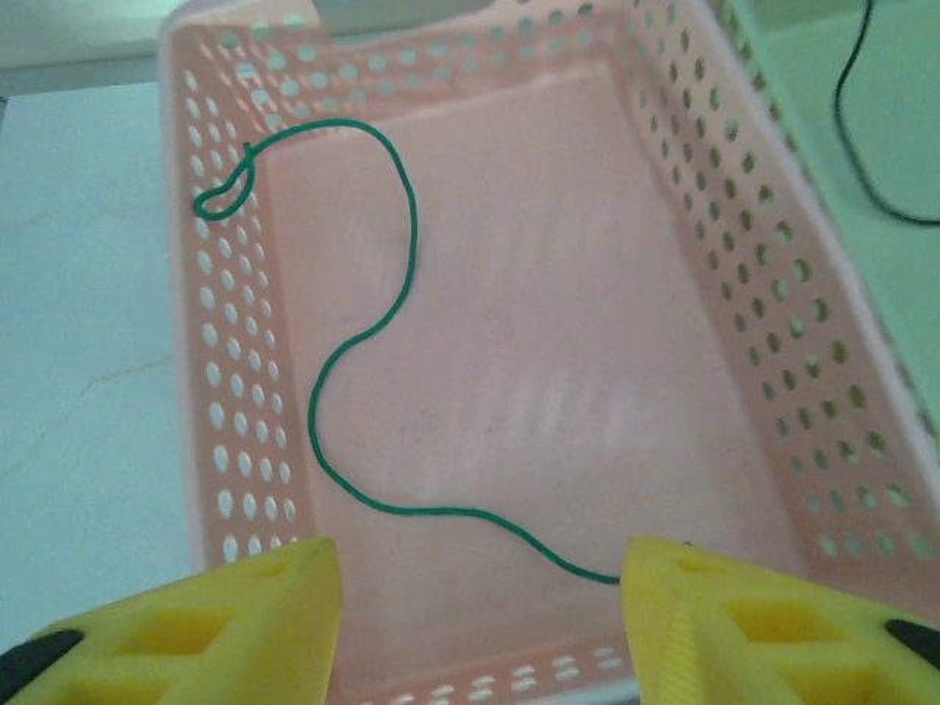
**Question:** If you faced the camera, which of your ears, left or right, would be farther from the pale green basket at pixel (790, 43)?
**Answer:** Right.

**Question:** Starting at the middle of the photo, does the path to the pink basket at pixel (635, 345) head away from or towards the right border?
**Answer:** Towards.

